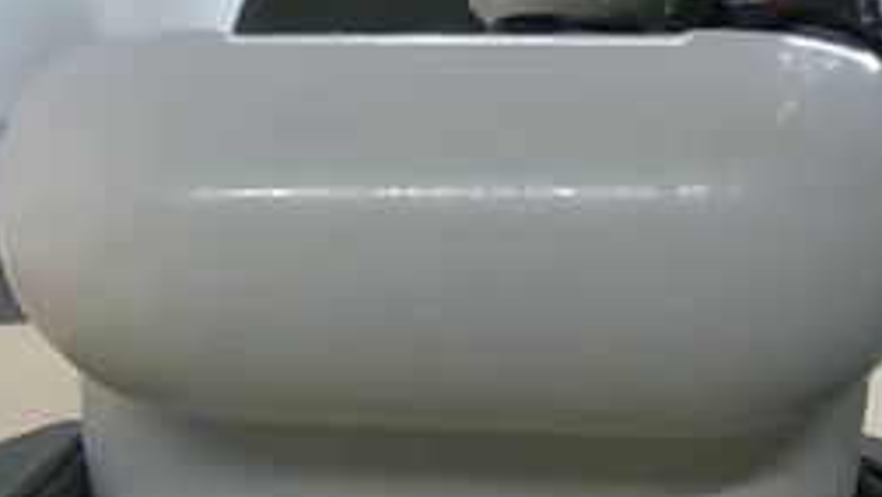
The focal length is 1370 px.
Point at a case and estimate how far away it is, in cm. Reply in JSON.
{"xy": [463, 418], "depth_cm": 7.9}
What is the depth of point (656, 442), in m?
0.081
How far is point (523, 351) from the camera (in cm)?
7.5
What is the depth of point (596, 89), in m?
0.076
